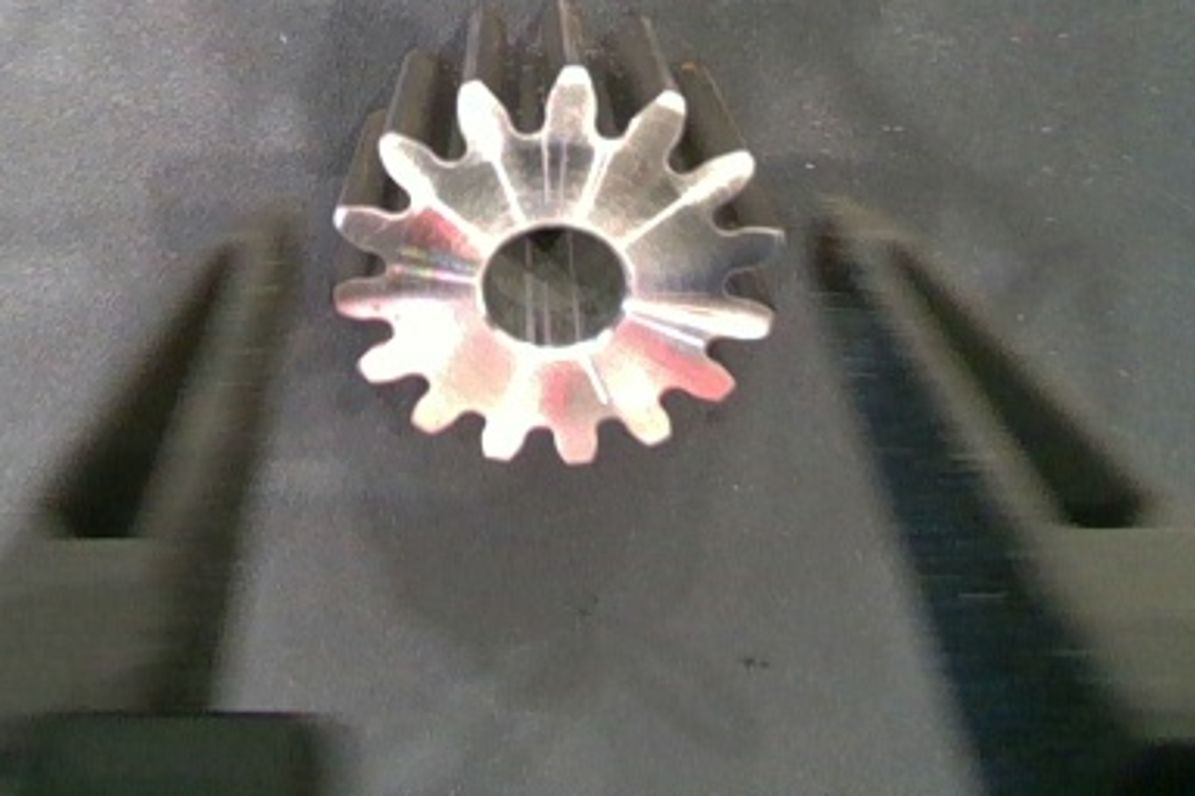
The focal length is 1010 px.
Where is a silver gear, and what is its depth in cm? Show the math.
Pixel: (564, 181)
Edges: (384, 264), (760, 264)
Span in pixels = 760 - 384 = 376 px
Physical span ≈ 3.9 cm
Distance = focal length · physical span / span in pixels = 1010 · 3.9 / 376 = 10.5 cm
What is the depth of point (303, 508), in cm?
17.0
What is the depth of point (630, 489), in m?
0.165
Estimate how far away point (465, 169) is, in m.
0.101
